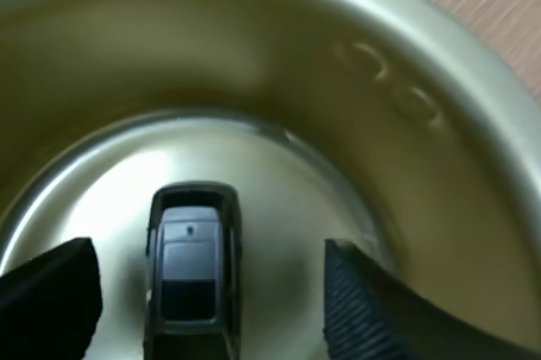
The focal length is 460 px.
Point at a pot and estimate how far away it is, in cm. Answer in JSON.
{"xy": [74, 68], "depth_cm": 11.7}
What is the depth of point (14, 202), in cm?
13.9
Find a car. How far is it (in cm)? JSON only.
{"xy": [193, 320], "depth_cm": 11.4}
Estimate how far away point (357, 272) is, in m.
0.10
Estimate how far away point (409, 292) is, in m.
0.09
